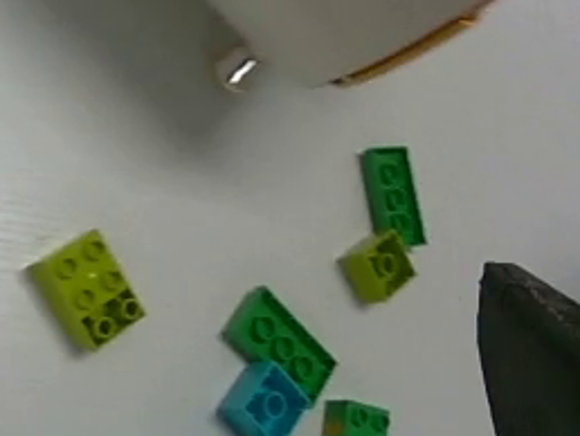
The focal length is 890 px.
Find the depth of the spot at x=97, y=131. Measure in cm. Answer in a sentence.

In this image, the depth of the spot at x=97, y=131 is roughly 43.5 cm.

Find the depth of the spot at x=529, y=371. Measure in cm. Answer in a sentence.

In this image, the depth of the spot at x=529, y=371 is roughly 12.2 cm.

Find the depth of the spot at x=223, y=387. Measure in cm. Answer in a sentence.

In this image, the depth of the spot at x=223, y=387 is roughly 45.4 cm.

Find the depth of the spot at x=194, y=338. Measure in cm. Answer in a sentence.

In this image, the depth of the spot at x=194, y=338 is roughly 44.9 cm.

